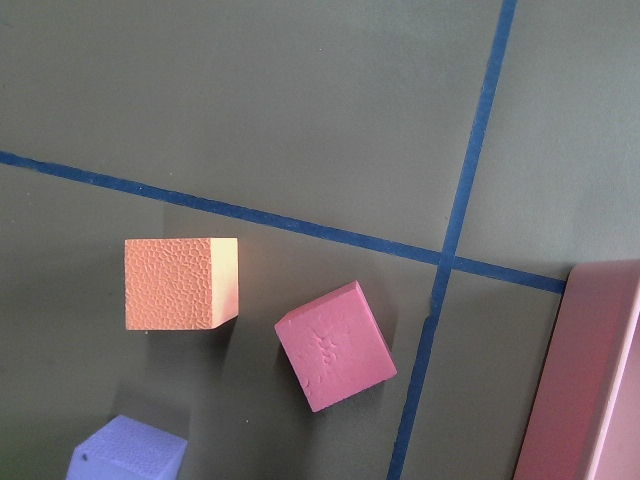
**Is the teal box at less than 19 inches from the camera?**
not in this picture

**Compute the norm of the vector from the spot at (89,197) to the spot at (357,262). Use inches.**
8.7

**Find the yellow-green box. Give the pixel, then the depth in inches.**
yellow-green box not found

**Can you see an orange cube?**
yes

